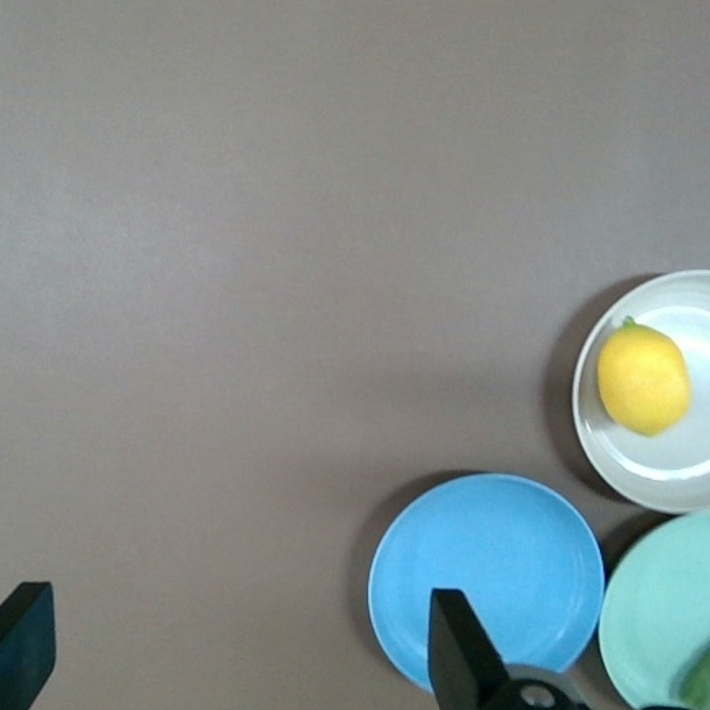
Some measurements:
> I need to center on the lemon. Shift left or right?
To line up with the lemon, the gripper must shift right.
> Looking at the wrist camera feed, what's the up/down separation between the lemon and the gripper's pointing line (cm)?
Measured in the wrist cam image, the lemon's vertical distance from the end effector's aim line is 3.3 centimeters up.
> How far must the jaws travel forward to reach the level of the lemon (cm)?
Ignoring sideways offset, the lemon is ahead of the fingertips along the tool axis by 31.4 centimeters.
